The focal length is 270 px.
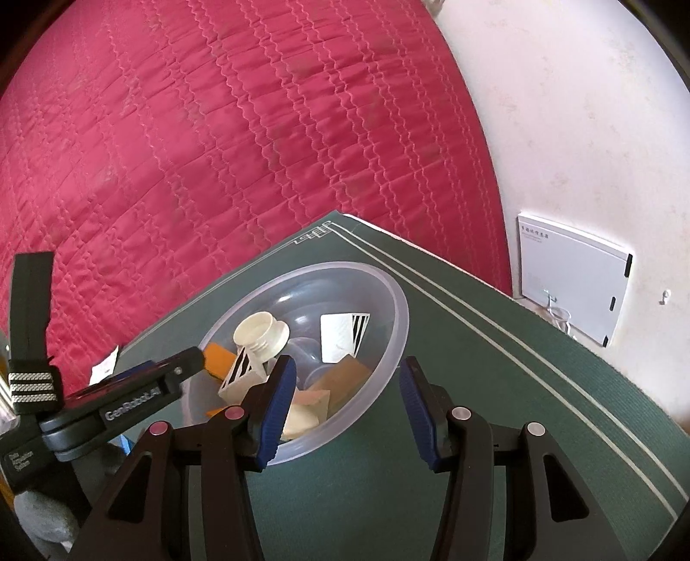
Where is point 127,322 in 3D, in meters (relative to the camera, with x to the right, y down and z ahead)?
(-0.526, 0.072, 0.477)

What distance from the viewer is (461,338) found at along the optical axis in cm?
19.3

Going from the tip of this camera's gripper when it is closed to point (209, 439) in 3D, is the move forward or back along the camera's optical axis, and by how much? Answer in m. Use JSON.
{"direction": "back", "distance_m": 0.068}

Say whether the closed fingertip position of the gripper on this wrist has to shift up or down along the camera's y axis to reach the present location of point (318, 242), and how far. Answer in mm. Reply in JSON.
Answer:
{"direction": "up", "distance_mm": 124}

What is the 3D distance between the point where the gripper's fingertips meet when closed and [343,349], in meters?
0.088

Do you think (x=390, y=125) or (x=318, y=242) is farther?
(x=390, y=125)

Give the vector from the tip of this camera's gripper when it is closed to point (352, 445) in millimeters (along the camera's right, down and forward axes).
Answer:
(3, 65, 27)

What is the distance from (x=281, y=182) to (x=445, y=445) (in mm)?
539

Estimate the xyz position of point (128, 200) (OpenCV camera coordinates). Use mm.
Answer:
(-458, -191, 393)

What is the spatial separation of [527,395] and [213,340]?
0.299 metres

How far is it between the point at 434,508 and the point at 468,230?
2.367 feet

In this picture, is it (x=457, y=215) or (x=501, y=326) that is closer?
(x=501, y=326)

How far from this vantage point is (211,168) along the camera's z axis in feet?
1.443

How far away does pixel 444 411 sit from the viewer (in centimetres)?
7.7

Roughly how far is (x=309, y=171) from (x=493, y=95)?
0.549 meters

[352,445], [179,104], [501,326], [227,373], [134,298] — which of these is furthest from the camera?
[134,298]

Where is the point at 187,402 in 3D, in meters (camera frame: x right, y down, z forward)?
(-0.143, 0.100, 0.193)

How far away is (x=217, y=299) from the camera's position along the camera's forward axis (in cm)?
44.1

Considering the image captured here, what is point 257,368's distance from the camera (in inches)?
8.02

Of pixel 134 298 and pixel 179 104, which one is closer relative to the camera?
pixel 179 104

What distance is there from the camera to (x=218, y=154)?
432 millimetres

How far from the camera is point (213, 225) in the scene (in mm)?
489

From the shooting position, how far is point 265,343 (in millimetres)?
254

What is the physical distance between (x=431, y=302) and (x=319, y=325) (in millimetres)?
113

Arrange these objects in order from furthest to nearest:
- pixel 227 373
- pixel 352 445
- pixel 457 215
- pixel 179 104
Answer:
pixel 457 215 > pixel 179 104 > pixel 227 373 > pixel 352 445

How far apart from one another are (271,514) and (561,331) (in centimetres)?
24.3

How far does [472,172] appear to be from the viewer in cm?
62.6
